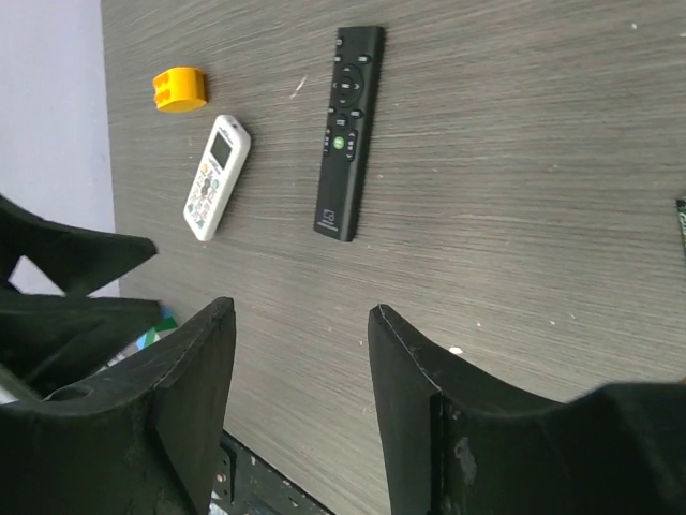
Question: From this vantage point, how far off is the spot at pixel (x=615, y=109) (cm)? Leave out the unit.
Answer: 23.5

Question: So how far away from us is the spot at pixel (x=662, y=260) in this picture (cm)? Leave out the unit.
Answer: 23.0

Question: Is the spot at pixel (x=545, y=394) less than 20 centimetres away from where the picture was taken? Answer yes or no.
Answer: No

Question: What's the depth of the spot at pixel (x=423, y=120) in this frame (cm)? Leave out the unit.
Answer: 30.8

Question: Give the depth of the spot at pixel (x=1, y=358) relative to the camera. (in cm) Leave out the unit.
Answer: 22.4

Question: Please report the distance between the lens and the spot at pixel (x=457, y=333). (in cm) Leave out the unit.
Answer: 31.1

Question: The spot at pixel (x=76, y=49) — depth (cm)? Leave out the unit.
Answer: 67.9

Question: How far apart are the spot at pixel (x=615, y=109) and the spot at pixel (x=423, y=120) in real space, point to point (cm)? Leave out the unit.
Answer: 11.0

